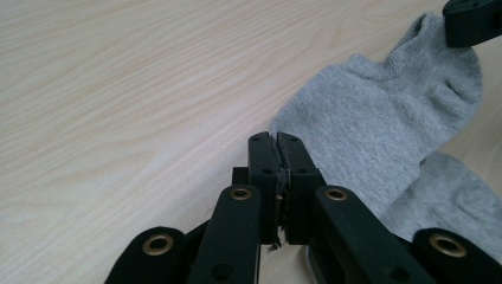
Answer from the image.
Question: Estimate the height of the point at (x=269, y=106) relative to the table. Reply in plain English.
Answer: Measured up from the table, the point at (x=269, y=106) is at 0.0 inches.

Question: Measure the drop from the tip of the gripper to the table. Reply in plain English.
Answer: To bring its tips level with the table, the hand must descend 2.5 inches.

